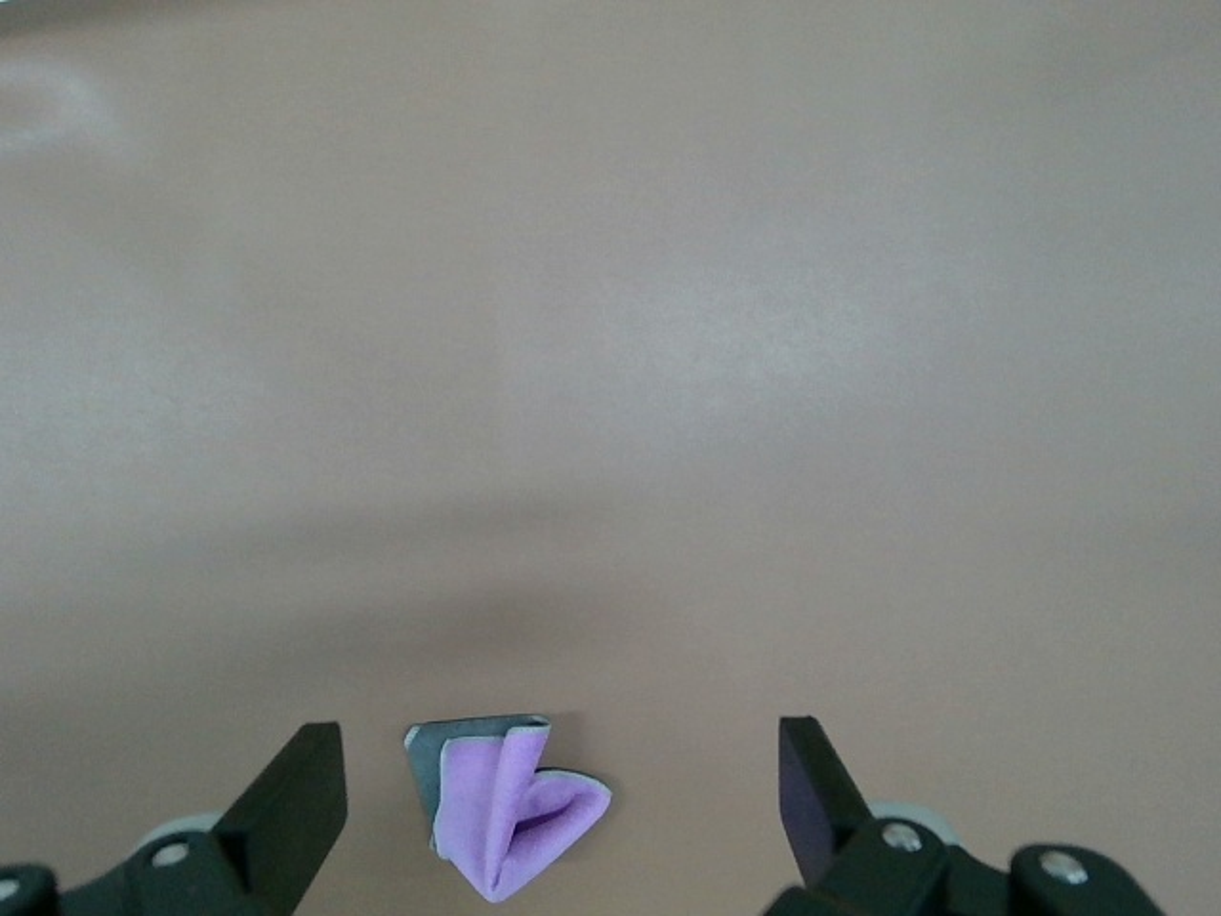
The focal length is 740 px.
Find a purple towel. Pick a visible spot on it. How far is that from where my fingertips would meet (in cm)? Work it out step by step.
Where the fingertips would meet: at (566, 729), depth ≈ 16.4 cm
Purple towel: at (506, 815), depth ≈ 55.7 cm
Forward = object depth - fingertip depth = 55.7 - 16.4 = 39.3 cm
Right of the fingertips ≈ -7.2 cm
Down from the fingertips ≈ 20.9 cm
Straight-line distance = √(forward² + right² + down²) = √(39.3² + (-7.2)² + 20.9²) = 45.1 cm
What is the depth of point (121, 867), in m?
0.102
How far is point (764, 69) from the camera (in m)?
0.558
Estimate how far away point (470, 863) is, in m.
0.564
